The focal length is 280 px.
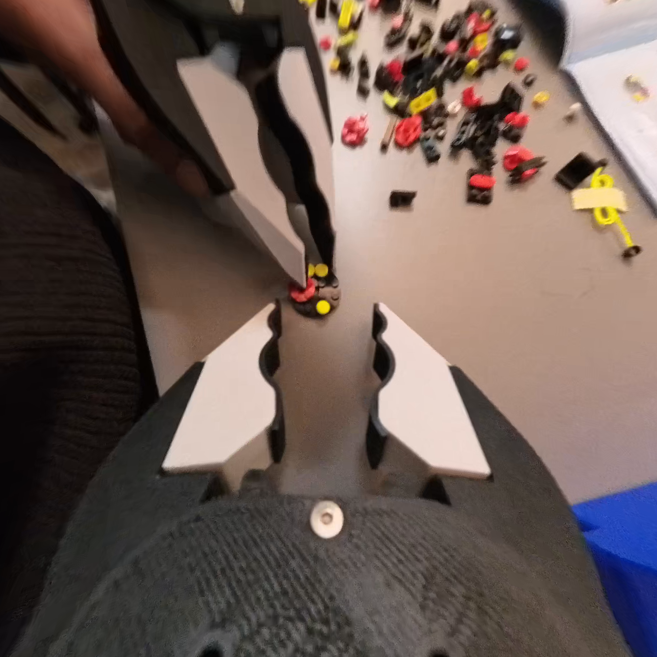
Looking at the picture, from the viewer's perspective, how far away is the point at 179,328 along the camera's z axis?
0.547 feet

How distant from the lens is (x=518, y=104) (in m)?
0.200

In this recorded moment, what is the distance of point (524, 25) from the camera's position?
222 millimetres

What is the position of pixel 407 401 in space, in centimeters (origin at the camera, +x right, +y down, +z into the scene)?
(2.2, 2.1, 7.8)

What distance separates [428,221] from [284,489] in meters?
0.186

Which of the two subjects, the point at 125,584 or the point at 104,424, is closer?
the point at 125,584

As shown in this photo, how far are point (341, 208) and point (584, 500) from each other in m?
0.219

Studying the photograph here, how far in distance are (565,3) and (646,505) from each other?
1.053ft

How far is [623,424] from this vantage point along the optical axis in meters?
0.157

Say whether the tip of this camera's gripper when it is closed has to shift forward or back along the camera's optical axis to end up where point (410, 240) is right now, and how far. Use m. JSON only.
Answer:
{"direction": "forward", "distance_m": 0.028}

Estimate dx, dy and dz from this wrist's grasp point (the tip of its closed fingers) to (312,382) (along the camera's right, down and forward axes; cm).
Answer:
(-0.9, 4.6, 0.8)

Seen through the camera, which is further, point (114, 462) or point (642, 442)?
point (642, 442)

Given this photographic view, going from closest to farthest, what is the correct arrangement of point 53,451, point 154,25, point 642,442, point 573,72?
point 154,25
point 53,451
point 642,442
point 573,72

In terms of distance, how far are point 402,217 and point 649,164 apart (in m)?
0.176

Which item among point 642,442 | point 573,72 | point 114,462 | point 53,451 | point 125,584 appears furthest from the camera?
point 573,72

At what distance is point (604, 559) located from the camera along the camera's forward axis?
10.3 cm

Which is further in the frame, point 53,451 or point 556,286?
point 556,286

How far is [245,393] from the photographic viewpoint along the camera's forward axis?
80mm

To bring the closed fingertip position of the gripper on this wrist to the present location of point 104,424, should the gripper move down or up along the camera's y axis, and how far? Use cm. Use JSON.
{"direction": "down", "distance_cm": 6.1}

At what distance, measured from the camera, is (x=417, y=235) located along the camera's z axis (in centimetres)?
18.2

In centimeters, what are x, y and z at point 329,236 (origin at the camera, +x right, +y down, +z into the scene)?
(0.1, -5.3, 15.9)

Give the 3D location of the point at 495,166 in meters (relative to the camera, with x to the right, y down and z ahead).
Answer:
(0.117, -0.114, 0.194)

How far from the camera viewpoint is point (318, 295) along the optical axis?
167 mm

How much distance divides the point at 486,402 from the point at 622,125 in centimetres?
26.3

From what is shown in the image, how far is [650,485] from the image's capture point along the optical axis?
14.8 cm

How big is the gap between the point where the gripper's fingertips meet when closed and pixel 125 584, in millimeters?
127

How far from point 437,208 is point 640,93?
18.1 centimetres
